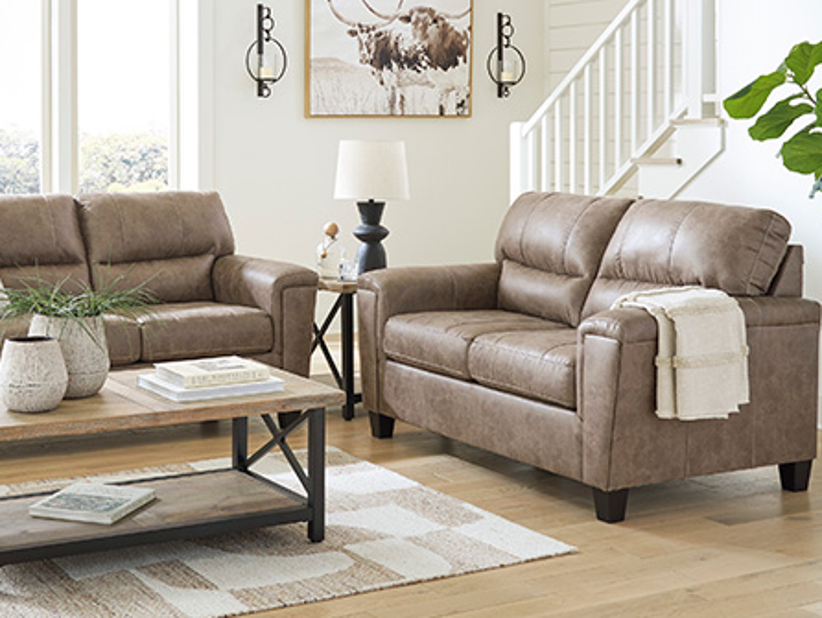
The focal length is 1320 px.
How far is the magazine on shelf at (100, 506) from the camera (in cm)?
363.7
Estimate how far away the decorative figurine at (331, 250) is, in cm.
577.0
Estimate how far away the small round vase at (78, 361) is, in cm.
359.2
